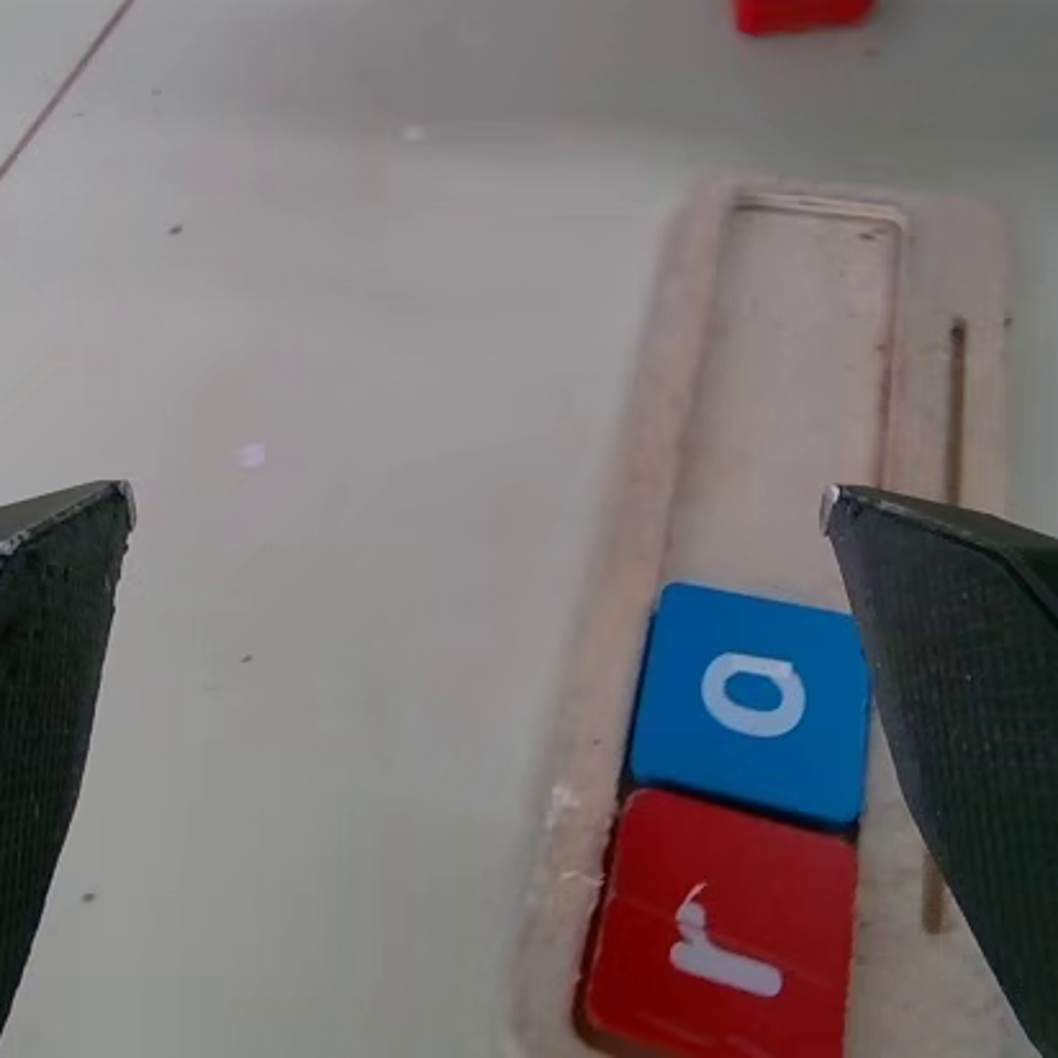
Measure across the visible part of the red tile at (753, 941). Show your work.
Real span ≈ 3.1 cm
Edge pixels: (603, 910), (849, 961)
Span in the image = √((849 − 603)² + (961 − 910)²) = 251 px
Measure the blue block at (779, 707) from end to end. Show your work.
Real span ≈ 3.1 cm
Edge pixels: (644, 681), (865, 724)
Span in the image = √((865 − 644)² + (724 − 681)²) = 225 px
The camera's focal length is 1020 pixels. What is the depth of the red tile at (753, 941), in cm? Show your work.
Depth = focal length × real span ÷ span in the image = 1020 × 3.1 ÷ 251 = 12.6 cm
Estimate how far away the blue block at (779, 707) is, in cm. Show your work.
Depth = focal length × real span ÷ span in the image = 1020 × 3.1 ÷ 225 = 14.1 cm
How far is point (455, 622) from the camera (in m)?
0.169
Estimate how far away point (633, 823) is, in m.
0.140
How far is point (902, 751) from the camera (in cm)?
8.8
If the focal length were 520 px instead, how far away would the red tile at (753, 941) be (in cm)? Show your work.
Depth = focal length × real span ÷ span in the image = 520 × 3.1 ÷ 251 = 6.4 cm
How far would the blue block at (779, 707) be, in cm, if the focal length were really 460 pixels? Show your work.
Depth = focal length × real span ÷ span in the image = 460 × 3.1 ÷ 225 = 6.3 cm
